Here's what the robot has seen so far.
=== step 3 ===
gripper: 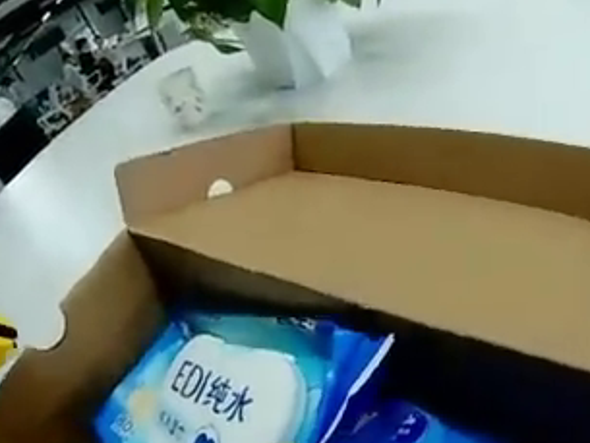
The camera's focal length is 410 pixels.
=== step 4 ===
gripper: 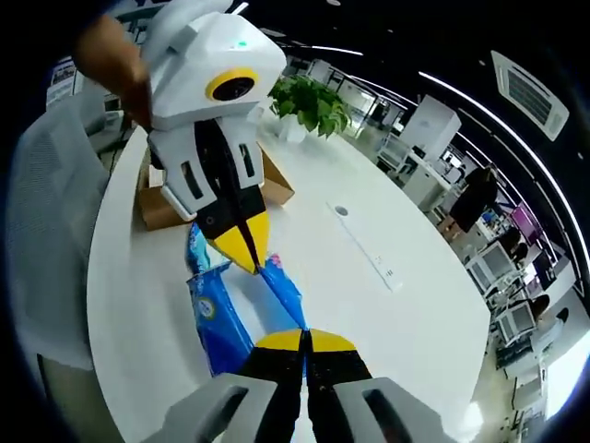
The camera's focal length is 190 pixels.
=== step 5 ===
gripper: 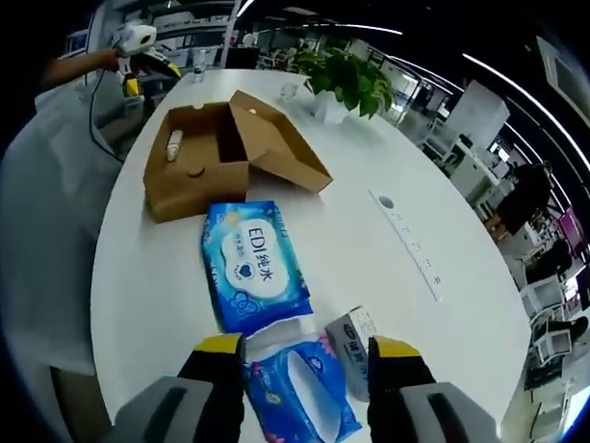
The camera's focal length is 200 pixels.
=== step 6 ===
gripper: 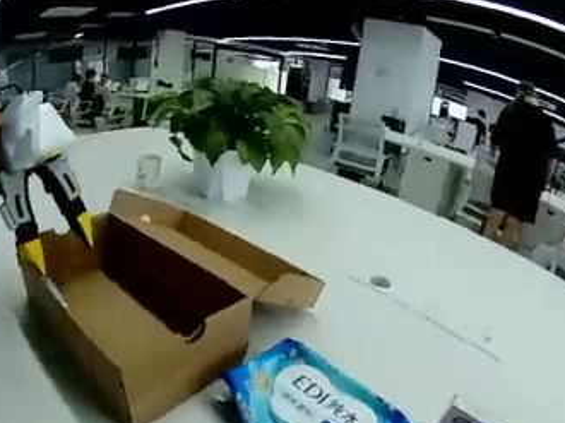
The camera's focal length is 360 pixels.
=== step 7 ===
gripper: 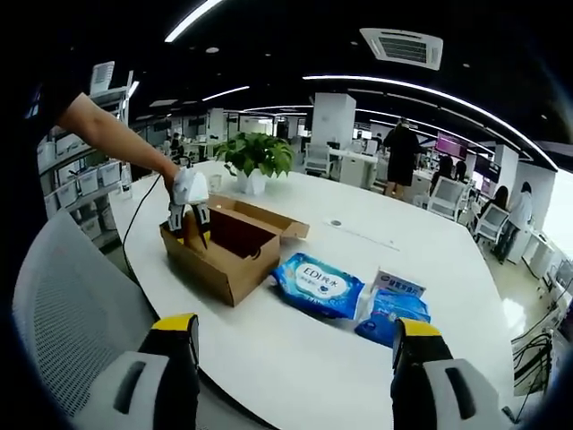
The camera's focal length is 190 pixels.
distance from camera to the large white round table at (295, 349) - 26.7 centimeters
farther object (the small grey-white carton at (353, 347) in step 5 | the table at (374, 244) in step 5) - The table
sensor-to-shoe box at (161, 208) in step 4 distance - 25.4 centimeters
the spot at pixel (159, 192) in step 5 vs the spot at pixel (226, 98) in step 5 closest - The spot at pixel (159, 192) in step 5
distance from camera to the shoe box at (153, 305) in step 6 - 44.2 centimeters
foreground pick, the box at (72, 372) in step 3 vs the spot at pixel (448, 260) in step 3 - The spot at pixel (448, 260) in step 3
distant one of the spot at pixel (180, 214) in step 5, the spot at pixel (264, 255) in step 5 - The spot at pixel (180, 214) in step 5
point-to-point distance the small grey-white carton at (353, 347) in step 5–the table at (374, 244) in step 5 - 21.1 centimeters
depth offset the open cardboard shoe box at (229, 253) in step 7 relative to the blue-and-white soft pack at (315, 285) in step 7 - 11.2 centimeters
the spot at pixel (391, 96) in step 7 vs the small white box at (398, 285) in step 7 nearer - The small white box at (398, 285) in step 7
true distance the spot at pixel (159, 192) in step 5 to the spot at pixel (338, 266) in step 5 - 28.9 centimeters
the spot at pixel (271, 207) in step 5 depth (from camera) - 30.0 centimeters
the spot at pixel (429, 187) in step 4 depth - 246.7 centimeters
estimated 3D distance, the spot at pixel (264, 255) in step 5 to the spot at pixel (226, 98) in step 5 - 75.4 centimeters
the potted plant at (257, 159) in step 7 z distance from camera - 78.3 centimeters
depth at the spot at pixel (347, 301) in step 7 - 32.7 centimeters
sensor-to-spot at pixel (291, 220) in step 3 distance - 21.5 centimeters
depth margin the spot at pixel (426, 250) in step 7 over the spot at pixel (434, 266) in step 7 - 8.2 centimeters
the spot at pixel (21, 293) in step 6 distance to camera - 41.6 centimeters
